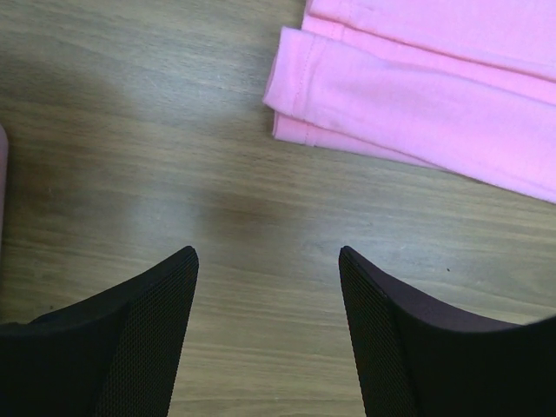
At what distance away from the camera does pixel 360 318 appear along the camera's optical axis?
112 mm

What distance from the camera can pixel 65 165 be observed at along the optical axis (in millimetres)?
189

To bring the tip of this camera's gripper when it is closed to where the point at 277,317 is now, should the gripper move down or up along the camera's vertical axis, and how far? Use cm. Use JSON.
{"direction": "down", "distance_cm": 5.3}

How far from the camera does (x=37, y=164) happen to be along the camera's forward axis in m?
0.188

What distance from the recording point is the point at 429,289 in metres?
0.231

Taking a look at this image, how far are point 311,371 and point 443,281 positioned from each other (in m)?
0.111

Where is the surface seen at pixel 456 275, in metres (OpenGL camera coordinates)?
(0.120, -0.042, -0.230)

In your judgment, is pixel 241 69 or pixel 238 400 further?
pixel 238 400

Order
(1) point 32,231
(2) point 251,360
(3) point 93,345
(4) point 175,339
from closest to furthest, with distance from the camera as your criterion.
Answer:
(3) point 93,345 < (4) point 175,339 < (1) point 32,231 < (2) point 251,360

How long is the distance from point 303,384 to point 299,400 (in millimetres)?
15

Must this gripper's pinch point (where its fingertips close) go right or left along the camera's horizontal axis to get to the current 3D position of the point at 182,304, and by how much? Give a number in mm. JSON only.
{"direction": "left", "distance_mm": 31}

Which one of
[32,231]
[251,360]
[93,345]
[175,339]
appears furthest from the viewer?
[251,360]

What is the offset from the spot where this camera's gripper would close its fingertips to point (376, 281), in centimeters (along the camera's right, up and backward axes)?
(3.5, -0.4, 4.8)

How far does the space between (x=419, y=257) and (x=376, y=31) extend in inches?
5.50

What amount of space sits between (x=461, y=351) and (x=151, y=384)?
8.5 centimetres

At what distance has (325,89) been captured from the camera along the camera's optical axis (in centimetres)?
19.0

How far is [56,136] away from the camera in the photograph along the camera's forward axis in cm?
18.5

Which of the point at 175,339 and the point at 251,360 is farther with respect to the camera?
the point at 251,360

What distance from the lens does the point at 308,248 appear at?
0.705 ft

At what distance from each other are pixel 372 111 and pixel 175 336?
0.510 ft

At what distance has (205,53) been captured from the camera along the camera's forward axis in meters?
0.181

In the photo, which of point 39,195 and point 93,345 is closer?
point 93,345

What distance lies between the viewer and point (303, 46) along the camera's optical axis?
18.2 cm

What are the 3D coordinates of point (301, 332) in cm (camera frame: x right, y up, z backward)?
(1.4, -8.1, -23.1)

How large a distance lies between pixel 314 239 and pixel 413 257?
0.226 ft

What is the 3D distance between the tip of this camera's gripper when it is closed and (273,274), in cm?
7.2

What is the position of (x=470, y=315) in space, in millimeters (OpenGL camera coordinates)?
(43, -23, -77)
